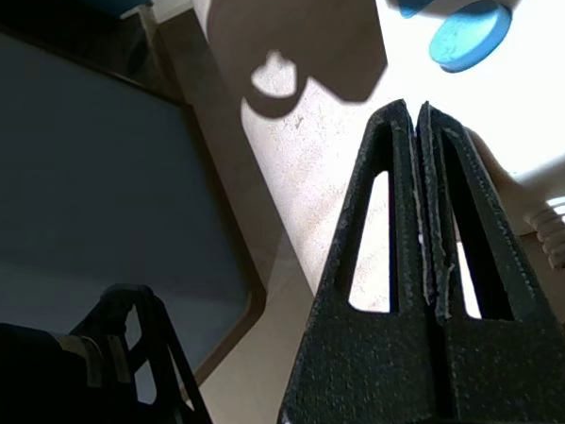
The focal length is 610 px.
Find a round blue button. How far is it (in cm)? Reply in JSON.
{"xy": [472, 32], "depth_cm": 13.5}
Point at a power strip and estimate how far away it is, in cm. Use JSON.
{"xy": [518, 46], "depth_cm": 12.8}
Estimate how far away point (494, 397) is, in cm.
7.2
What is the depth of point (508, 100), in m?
0.127
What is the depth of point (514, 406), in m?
0.071
